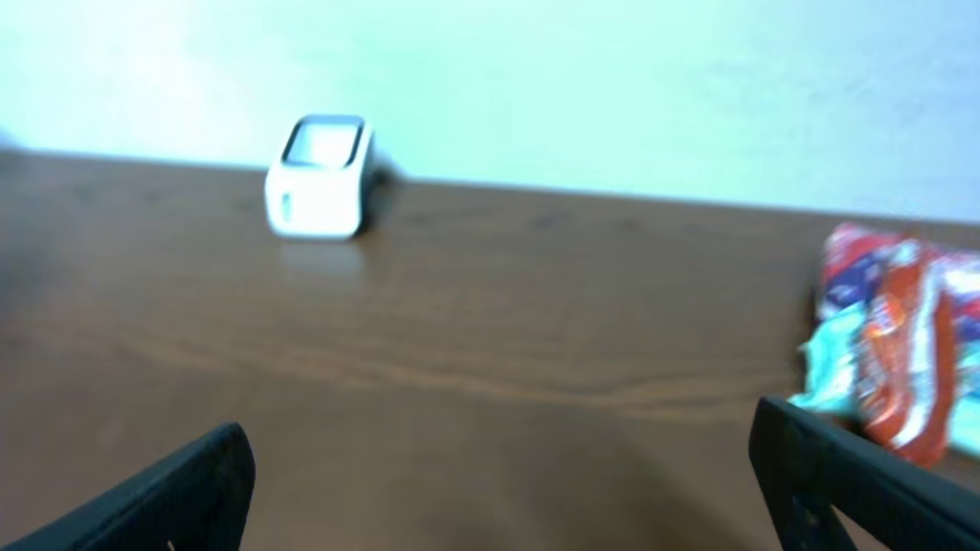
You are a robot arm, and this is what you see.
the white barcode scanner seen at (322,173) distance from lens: 45.7cm
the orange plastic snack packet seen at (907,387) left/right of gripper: right
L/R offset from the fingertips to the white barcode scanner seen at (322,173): 15.3cm left
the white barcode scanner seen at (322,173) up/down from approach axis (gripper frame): 3.5cm down
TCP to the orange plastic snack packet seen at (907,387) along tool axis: 15.0cm
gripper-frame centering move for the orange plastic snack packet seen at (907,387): 23.2cm right, 9.9cm down
